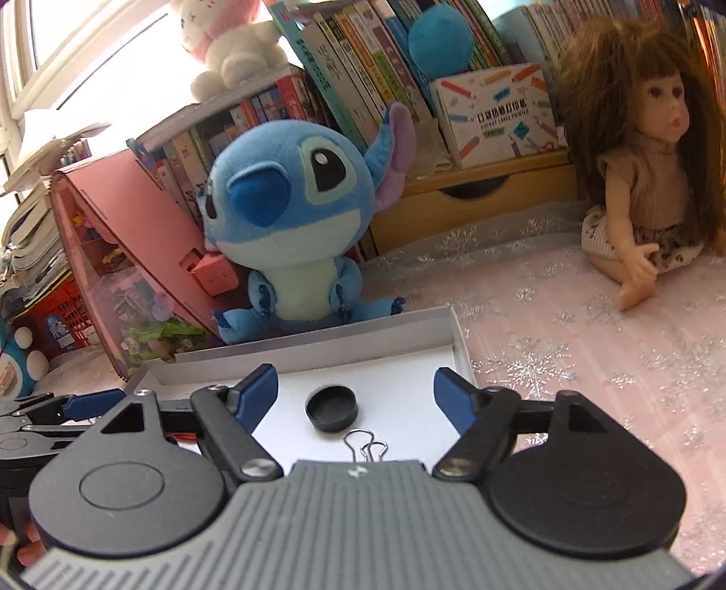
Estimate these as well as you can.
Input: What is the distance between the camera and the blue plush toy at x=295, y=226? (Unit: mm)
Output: 233 mm.
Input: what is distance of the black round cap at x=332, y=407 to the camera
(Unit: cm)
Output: 21.2 cm.
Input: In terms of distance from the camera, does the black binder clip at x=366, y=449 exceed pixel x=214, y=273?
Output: No.
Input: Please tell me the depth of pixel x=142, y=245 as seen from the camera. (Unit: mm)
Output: 262 mm.
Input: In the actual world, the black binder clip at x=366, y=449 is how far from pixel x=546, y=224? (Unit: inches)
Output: 10.8 in.
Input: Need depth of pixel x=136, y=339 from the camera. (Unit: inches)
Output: 12.2 in.
